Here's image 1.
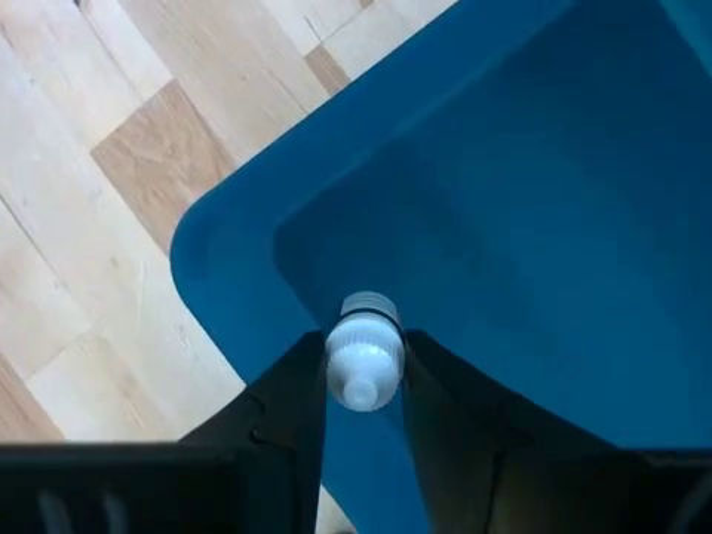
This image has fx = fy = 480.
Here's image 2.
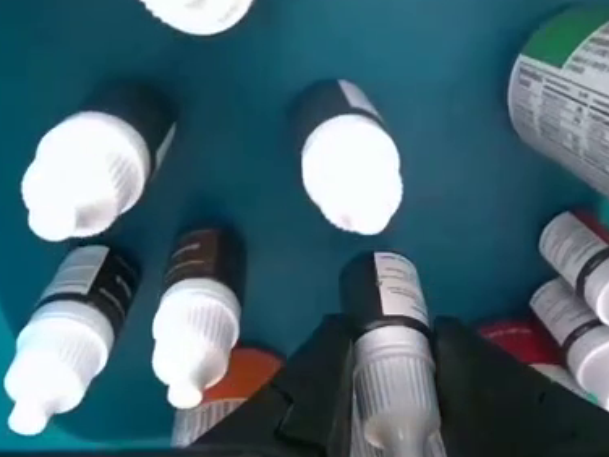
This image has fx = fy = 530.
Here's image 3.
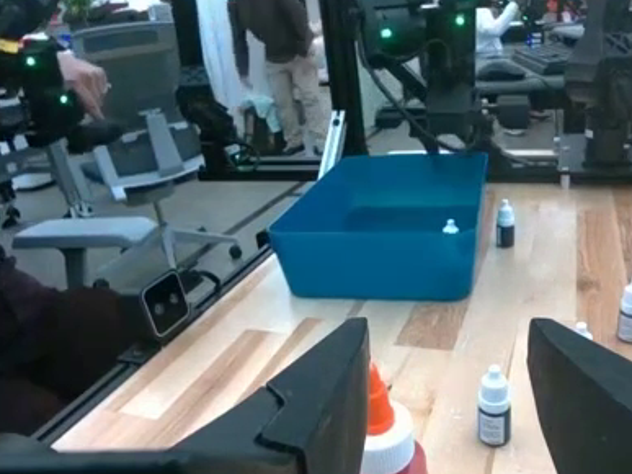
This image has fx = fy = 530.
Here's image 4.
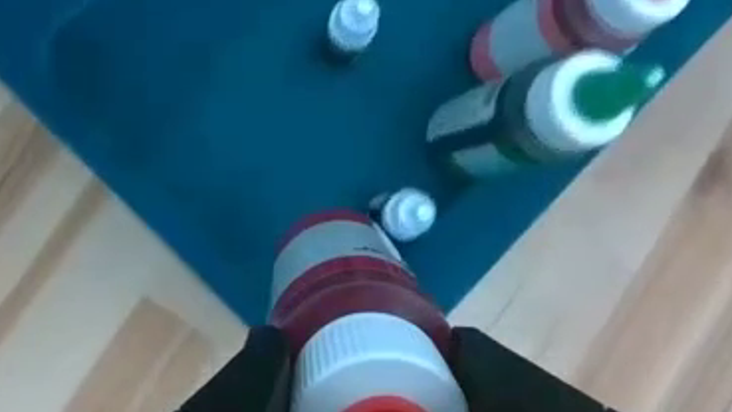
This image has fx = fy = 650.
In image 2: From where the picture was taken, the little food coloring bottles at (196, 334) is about 0.097 m away.
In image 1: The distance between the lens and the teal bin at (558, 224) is 0.188 m.
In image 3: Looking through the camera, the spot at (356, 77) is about 0.750 m away.
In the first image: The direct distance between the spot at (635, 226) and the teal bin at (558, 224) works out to 0.028 m.
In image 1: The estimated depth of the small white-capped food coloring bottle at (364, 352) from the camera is 0.095 m.
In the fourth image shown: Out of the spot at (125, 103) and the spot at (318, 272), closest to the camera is the spot at (318, 272).
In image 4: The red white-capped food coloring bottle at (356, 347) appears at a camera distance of 0.092 m.
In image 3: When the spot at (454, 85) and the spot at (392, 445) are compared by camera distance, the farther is the spot at (454, 85).
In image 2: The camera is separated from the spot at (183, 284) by 0.107 m.
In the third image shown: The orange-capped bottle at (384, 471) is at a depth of 0.190 m.
